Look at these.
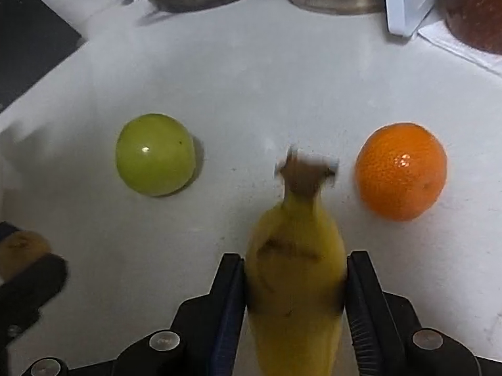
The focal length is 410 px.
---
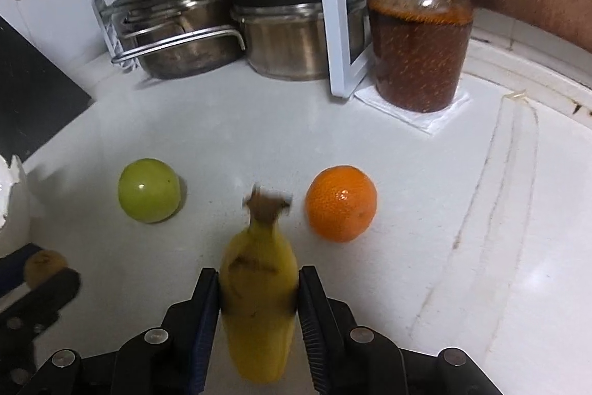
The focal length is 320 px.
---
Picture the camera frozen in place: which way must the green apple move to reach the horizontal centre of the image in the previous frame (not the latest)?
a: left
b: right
b
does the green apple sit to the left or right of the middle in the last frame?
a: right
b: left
b
